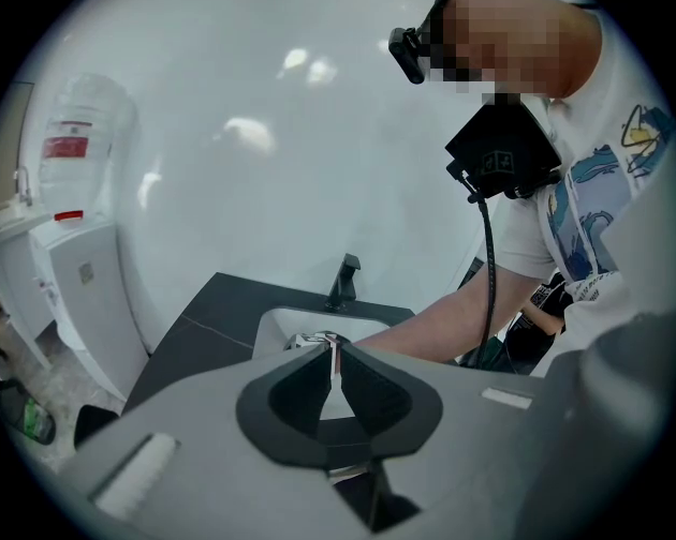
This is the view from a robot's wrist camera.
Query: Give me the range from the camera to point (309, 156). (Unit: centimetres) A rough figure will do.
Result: approximately 39 cm
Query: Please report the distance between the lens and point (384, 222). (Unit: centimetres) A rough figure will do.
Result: approximately 52 cm
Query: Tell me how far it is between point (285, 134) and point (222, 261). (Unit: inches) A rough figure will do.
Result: approximately 17 in
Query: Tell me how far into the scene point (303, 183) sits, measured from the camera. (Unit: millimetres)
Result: approximately 419 mm
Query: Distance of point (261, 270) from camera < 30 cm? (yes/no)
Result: no
